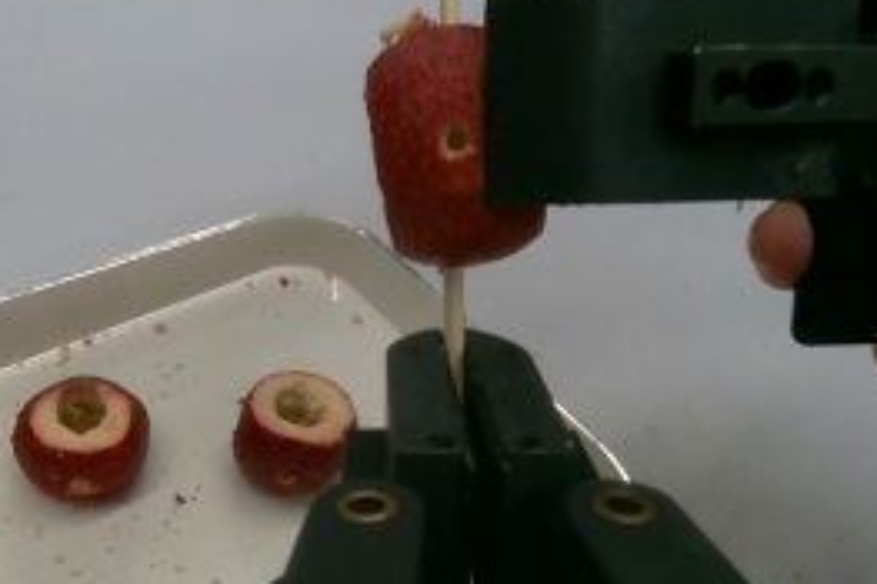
Prompt: For the white tray located at (281, 292) to come late in a sideways sweep across the picture, which side should the sweep start on, right or left? Return JSON.
Response: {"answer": "right"}

Prompt: After a top-bottom mirror of this image, would the white tray located at (281, 292) sit in the right or left half? Return JSON.
Response: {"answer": "left"}

